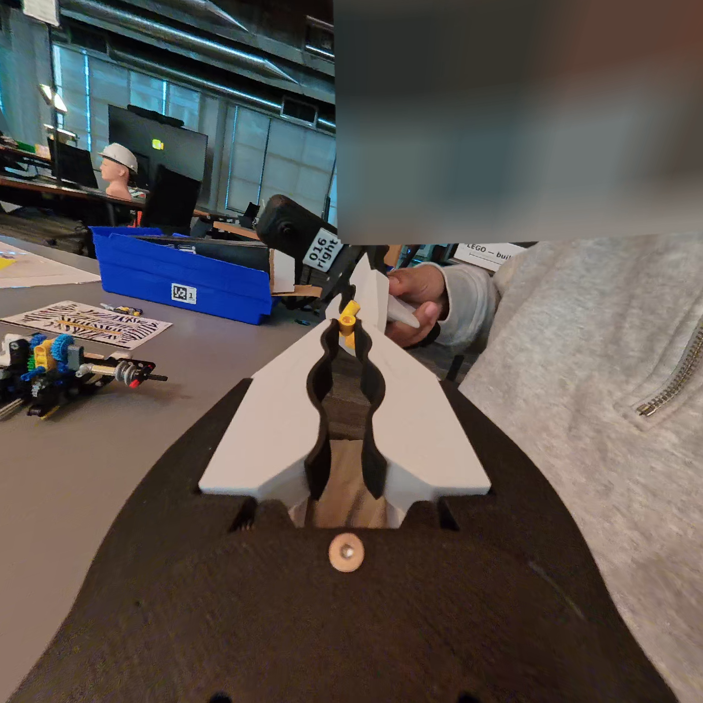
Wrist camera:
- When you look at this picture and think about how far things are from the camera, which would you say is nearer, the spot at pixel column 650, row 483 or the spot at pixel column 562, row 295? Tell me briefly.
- The spot at pixel column 650, row 483, I think.
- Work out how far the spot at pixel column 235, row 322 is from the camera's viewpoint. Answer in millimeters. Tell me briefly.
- Depth: 542 millimeters.
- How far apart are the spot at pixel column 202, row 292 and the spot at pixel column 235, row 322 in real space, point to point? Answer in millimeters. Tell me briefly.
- 74 millimeters
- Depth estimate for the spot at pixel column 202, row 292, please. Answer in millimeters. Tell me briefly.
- Close to 517 millimeters.
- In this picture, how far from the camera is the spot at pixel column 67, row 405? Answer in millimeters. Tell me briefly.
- 253 millimeters.
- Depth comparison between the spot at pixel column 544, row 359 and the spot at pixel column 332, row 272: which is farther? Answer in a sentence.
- The spot at pixel column 332, row 272 is the farther one.
